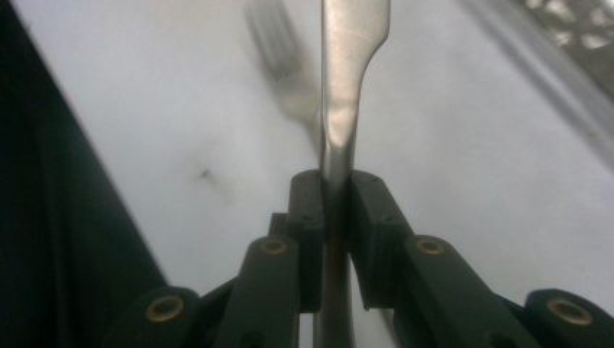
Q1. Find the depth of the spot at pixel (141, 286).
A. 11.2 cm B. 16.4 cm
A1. B

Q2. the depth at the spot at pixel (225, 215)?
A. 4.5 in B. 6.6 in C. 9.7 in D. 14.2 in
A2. B

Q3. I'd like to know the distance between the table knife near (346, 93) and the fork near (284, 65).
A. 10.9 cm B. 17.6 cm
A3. A

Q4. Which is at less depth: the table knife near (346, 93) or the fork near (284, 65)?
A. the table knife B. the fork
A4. A

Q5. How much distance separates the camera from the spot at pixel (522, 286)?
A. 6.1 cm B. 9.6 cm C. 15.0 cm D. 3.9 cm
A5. C

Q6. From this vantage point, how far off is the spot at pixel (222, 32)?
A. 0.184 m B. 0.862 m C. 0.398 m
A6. A

